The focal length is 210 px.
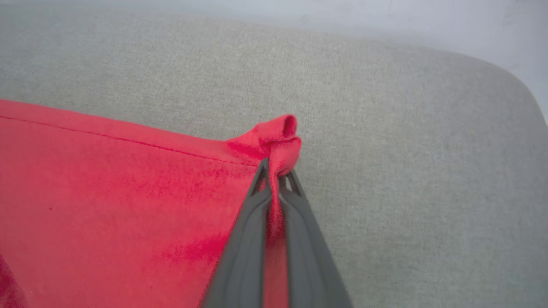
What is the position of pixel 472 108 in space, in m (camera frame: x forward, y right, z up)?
(0.243, 0.240, 0.052)

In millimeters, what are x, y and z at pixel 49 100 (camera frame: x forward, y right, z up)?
(231, -262, 60)

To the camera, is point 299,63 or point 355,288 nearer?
point 355,288

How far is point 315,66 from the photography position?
0.256 meters

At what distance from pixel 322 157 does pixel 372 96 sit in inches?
3.97

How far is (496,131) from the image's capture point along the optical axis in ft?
0.759

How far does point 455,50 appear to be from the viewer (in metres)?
0.410

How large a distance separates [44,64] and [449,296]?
0.515m

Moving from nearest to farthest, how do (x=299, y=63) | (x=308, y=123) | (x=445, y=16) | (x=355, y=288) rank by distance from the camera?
(x=355, y=288), (x=308, y=123), (x=299, y=63), (x=445, y=16)

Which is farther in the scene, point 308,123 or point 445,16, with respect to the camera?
point 445,16

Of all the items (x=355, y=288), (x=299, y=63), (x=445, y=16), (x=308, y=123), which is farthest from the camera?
(x=445, y=16)

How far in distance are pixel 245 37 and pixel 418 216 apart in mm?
287

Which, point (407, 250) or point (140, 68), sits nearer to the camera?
point (407, 250)

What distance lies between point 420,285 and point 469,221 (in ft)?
0.266

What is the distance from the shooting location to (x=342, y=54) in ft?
0.878

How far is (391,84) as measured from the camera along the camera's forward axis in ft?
0.819

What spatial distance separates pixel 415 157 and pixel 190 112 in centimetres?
23.9

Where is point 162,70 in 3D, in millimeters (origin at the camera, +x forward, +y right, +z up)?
(247, -132, 97)

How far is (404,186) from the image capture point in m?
0.200

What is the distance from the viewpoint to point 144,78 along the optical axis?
0.242 m

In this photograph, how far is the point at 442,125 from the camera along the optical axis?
22.9 centimetres

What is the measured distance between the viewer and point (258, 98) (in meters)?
0.232

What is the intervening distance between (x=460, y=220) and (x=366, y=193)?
3.71 inches
